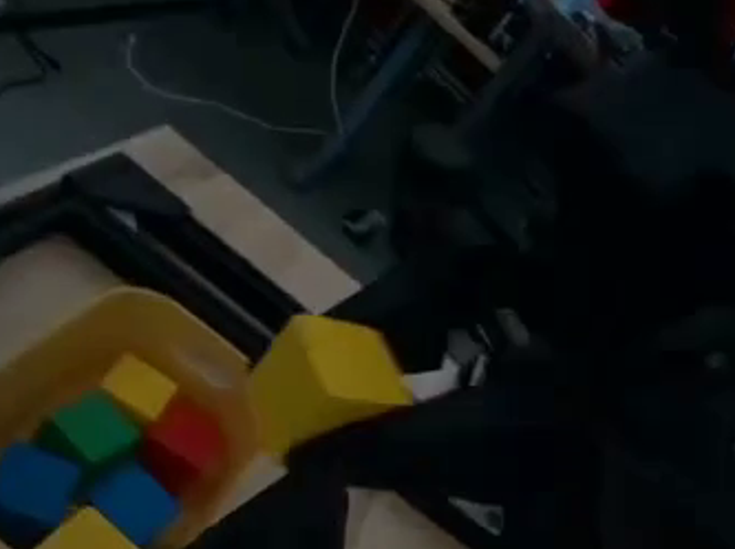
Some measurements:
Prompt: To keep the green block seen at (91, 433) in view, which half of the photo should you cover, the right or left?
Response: right

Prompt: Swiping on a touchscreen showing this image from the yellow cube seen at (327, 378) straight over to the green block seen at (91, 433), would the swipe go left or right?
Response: left

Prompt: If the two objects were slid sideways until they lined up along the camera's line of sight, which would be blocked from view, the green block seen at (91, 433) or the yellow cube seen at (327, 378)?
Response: the green block

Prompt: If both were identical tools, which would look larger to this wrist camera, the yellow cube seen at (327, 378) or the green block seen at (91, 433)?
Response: the yellow cube

